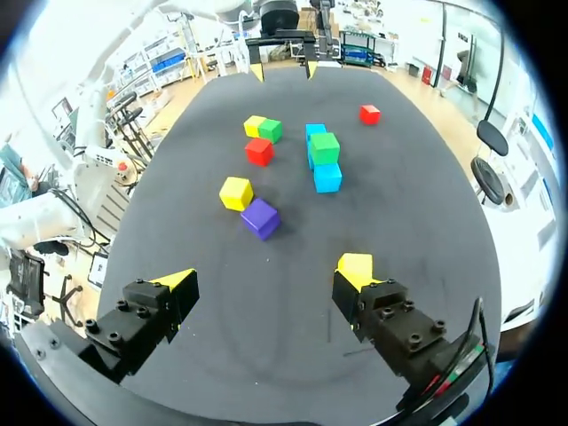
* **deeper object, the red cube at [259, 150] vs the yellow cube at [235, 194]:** The red cube
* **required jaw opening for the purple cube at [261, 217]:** 3.9 cm
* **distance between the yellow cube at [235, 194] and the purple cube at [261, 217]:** 4.5 cm
